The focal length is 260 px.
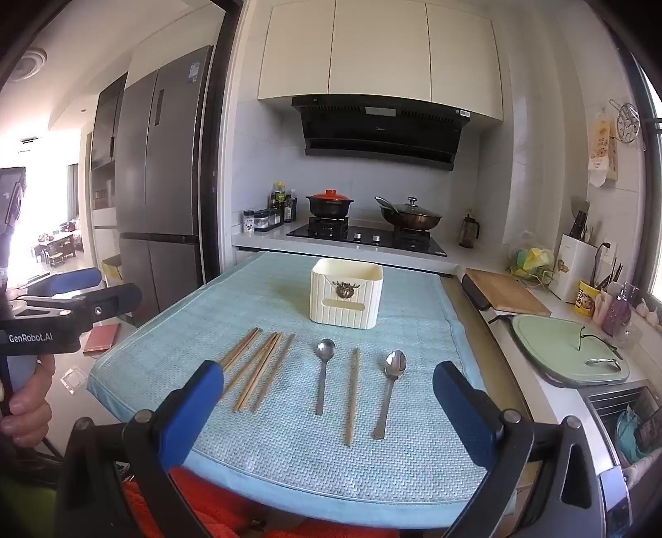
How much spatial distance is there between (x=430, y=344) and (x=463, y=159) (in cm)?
130.6

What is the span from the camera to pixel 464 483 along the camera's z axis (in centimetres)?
22.7

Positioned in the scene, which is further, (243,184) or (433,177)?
(433,177)

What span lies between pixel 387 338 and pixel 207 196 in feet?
3.235

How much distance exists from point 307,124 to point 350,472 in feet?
4.974

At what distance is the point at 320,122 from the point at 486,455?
1.510m

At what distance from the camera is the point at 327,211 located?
1258 millimetres

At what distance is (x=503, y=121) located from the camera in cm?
82.5

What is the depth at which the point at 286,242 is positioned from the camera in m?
1.097

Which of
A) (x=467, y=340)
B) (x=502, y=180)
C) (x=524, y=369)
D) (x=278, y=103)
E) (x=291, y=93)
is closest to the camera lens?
(x=524, y=369)

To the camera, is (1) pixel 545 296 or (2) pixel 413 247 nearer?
(1) pixel 545 296

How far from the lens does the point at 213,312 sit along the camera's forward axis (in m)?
0.611

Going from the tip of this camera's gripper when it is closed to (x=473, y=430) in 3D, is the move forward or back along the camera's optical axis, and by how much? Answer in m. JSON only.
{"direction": "back", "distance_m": 0.060}

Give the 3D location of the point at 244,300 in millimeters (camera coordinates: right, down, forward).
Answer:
(-230, 39, 689)

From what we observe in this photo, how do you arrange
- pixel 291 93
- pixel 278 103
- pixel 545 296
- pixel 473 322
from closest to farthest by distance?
pixel 473 322, pixel 545 296, pixel 291 93, pixel 278 103

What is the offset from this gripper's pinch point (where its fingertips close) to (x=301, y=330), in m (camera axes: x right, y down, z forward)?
(-0.059, 0.065, 0.445)

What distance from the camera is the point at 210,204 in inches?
40.78

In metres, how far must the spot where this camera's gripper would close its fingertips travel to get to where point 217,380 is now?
0.058

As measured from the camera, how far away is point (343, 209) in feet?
4.190

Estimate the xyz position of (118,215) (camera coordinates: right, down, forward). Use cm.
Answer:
(-142.7, -48.6, 125.2)

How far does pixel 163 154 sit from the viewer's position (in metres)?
1.013

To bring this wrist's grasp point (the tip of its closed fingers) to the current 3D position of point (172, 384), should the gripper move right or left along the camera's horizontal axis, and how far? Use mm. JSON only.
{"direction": "left", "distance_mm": 276}

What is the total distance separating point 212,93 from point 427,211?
1202 millimetres

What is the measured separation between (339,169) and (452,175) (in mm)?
706

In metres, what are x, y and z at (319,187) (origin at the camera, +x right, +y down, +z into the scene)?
(-0.049, -0.632, 1.537)

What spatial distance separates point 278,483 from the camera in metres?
0.246

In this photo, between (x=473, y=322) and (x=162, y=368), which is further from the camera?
(x=473, y=322)
